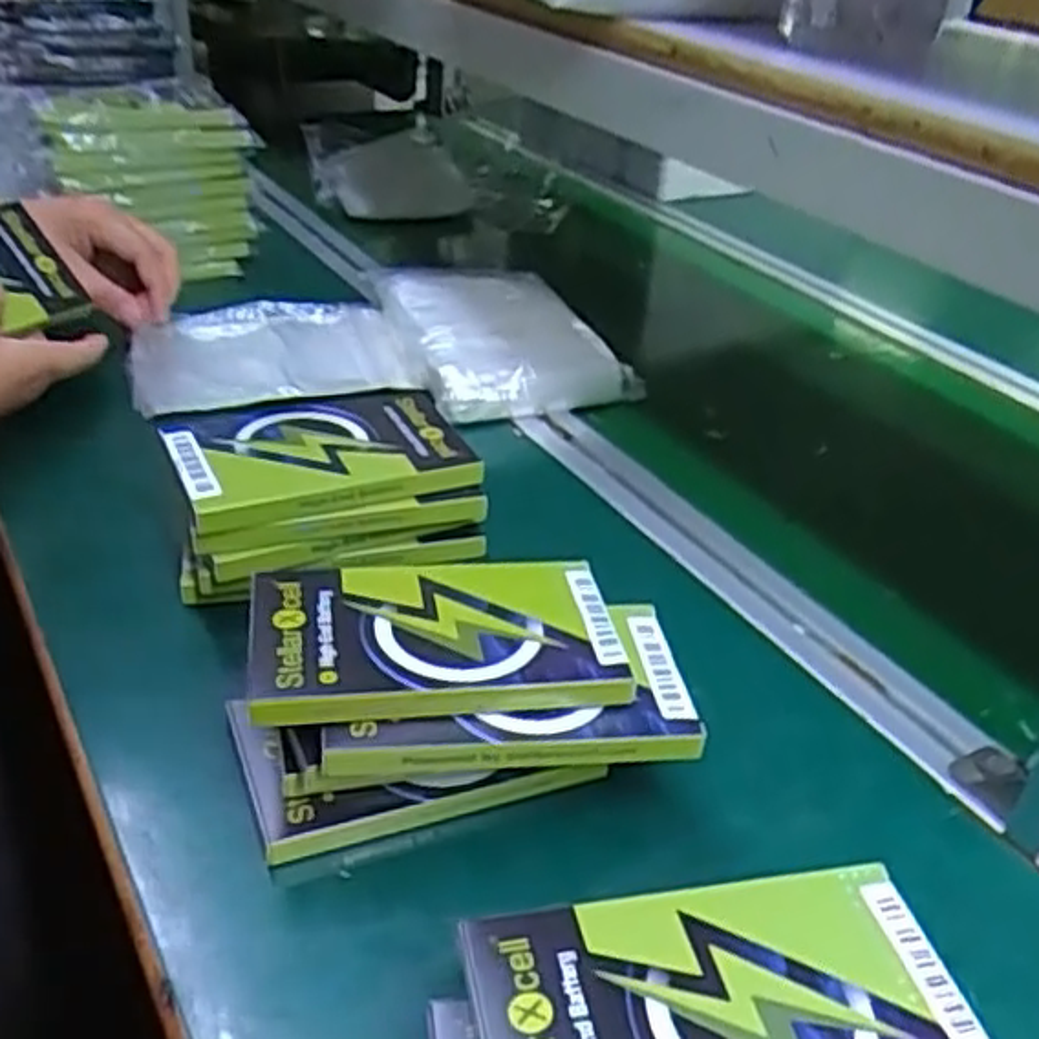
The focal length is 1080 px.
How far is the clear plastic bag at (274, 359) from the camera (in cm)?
69.4
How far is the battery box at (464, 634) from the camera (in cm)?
40.7
